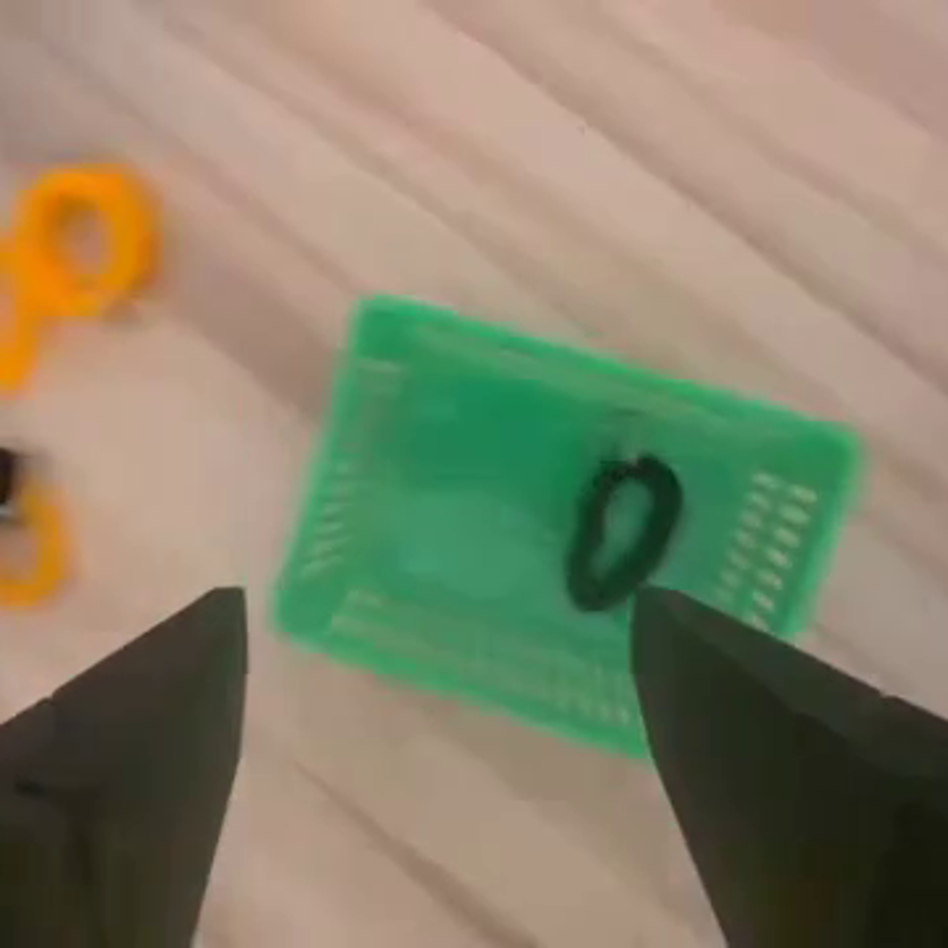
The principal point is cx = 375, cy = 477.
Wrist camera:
What translation vector, in m, points from the camera to the black spring keychain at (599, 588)? Axes: x right, y down, z forward.
Answer:
(0.083, 0.038, 0.301)
